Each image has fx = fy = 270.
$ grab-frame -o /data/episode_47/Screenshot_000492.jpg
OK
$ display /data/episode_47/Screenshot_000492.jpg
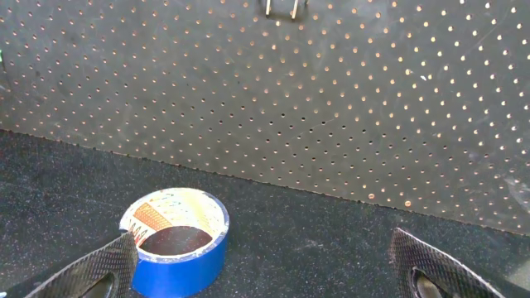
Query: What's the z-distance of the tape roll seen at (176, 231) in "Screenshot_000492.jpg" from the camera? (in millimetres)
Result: Around 289 millimetres.
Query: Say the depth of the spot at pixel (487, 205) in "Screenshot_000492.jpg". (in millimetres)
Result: 361 millimetres from the camera.
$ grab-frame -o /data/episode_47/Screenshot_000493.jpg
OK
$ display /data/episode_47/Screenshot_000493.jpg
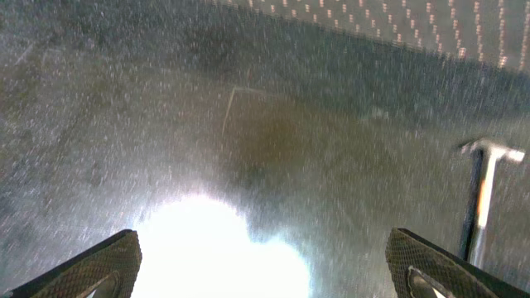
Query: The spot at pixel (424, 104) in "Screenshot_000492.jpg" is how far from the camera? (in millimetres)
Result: 315 millimetres from the camera.
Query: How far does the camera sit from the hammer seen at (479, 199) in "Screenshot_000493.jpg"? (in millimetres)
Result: The camera is 314 millimetres from the hammer seen at (479, 199) in "Screenshot_000493.jpg".
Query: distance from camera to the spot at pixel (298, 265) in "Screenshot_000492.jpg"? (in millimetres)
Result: I'd estimate 276 millimetres.
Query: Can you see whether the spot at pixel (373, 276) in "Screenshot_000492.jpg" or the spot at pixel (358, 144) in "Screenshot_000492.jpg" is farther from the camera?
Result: The spot at pixel (358, 144) in "Screenshot_000492.jpg" is further away.
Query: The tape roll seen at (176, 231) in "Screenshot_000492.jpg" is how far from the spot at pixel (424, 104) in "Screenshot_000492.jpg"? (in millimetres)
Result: It comes to 315 millimetres.
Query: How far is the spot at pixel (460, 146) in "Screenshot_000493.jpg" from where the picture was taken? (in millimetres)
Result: The depth is 321 millimetres.
